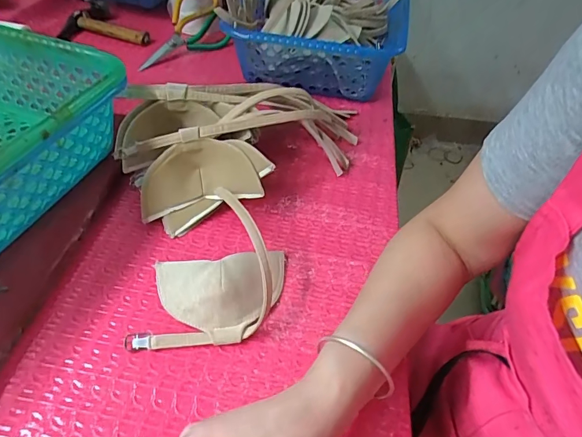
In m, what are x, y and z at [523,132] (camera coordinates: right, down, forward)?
(0.148, -0.055, 0.267)

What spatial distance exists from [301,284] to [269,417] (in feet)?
0.582

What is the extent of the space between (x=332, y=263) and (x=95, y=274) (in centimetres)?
22.7

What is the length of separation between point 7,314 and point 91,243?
0.099 meters

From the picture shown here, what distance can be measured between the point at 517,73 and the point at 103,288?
1826 millimetres

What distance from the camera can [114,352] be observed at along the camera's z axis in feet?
1.122

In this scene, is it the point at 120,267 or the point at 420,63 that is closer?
the point at 120,267

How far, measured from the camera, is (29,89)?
0.495 metres

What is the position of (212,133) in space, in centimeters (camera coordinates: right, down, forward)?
(-8.2, -8.9, 44.3)

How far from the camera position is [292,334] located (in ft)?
1.184

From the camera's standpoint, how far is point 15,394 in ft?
1.039

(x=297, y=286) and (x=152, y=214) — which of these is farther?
(x=152, y=214)

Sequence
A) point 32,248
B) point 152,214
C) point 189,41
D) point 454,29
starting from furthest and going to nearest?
1. point 454,29
2. point 189,41
3. point 152,214
4. point 32,248

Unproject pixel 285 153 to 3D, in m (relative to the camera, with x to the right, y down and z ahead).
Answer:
(-0.007, -0.083, 0.537)

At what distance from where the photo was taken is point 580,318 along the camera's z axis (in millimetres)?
230

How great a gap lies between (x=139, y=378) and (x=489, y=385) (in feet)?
0.931

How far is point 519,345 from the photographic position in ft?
0.838

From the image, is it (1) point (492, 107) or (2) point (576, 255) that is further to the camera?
(1) point (492, 107)

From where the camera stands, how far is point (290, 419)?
22.6cm

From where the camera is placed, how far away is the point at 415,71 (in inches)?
60.86

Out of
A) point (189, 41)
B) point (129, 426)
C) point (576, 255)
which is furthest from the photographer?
point (189, 41)

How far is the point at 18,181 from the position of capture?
358 mm

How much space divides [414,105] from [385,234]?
1.382m
